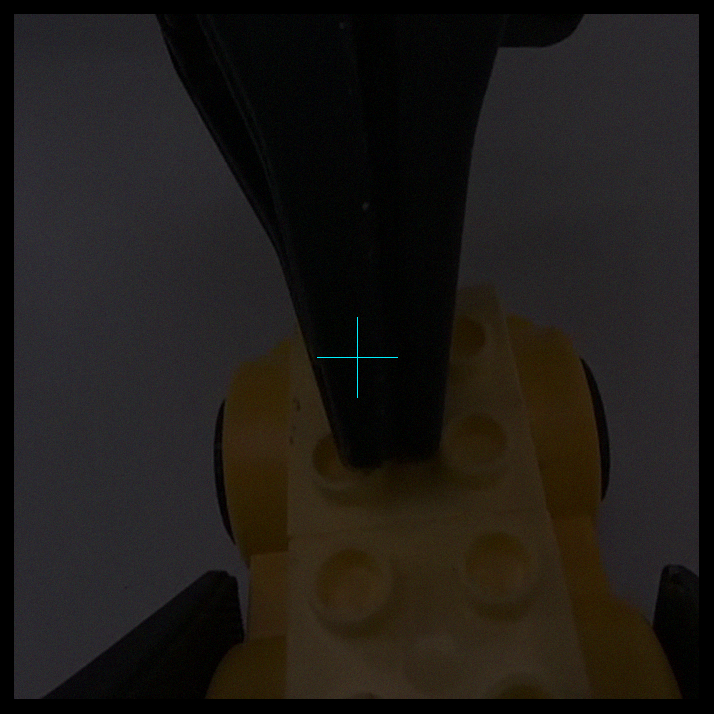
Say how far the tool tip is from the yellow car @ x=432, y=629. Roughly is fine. The gap is 22 mm.
